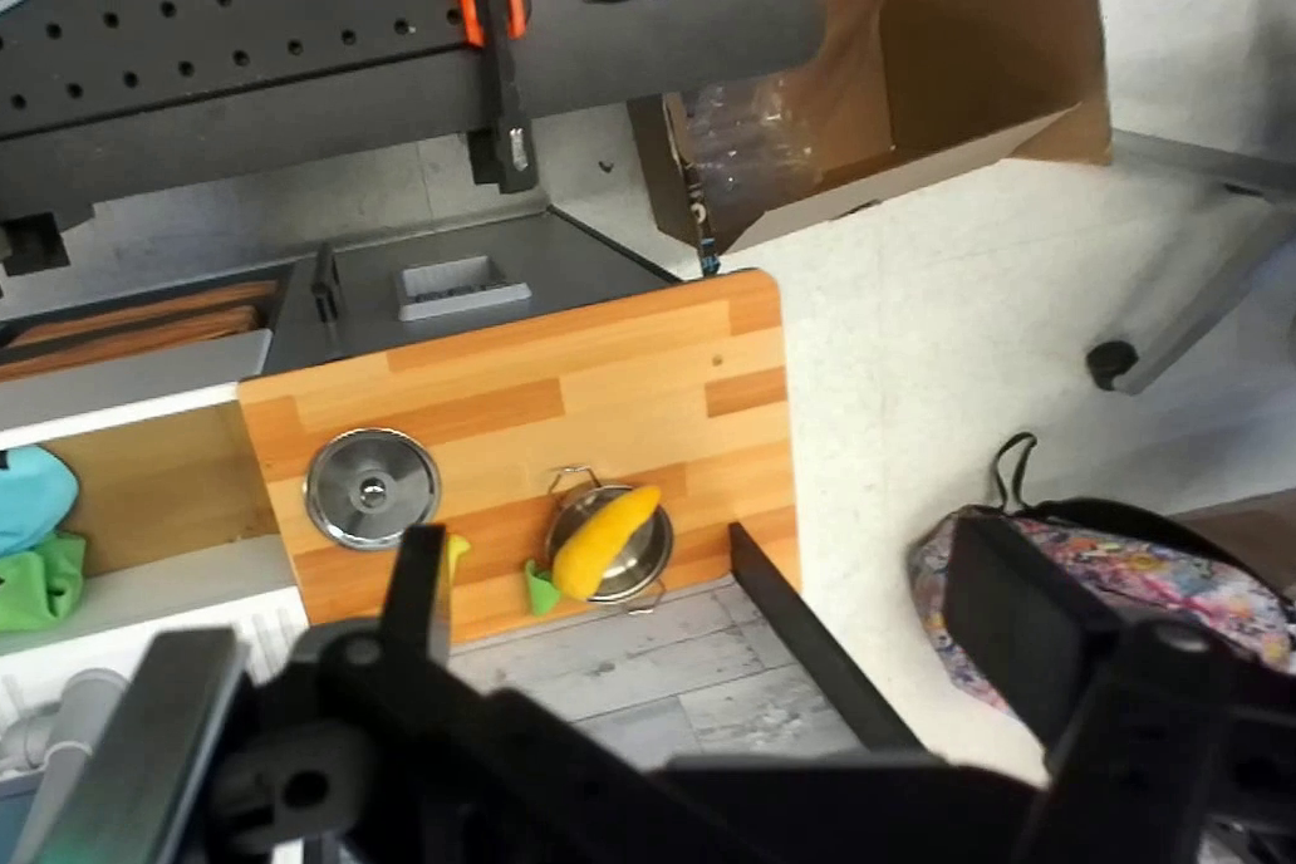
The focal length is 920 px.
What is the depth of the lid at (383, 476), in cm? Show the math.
Actual size ≈ 9.2 cm
Endpoints: (319, 528), (421, 446)
Size in the image = √((421 − 319)² + (528 − 446)²) = 131 px
Distance from the camera = focal length × actual size ÷ size in the image = 920 × 9.2 ÷ 131 = 64.6 cm
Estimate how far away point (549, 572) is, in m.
0.68
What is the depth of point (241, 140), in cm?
42.8
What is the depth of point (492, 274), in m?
0.79
